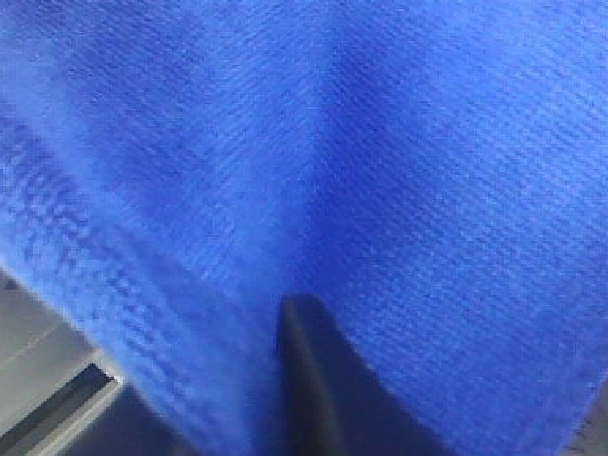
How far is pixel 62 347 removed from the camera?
1.269 feet

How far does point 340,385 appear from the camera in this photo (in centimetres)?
9.3

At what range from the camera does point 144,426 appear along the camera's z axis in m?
0.08

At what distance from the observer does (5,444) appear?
354mm

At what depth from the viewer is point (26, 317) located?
0.39 meters

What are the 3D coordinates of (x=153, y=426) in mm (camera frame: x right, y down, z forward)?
(-15, 20, 83)

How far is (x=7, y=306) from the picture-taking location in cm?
38.9

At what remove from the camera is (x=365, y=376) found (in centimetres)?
9.5

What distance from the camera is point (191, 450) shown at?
0.267 feet

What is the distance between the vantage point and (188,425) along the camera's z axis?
0.275 feet
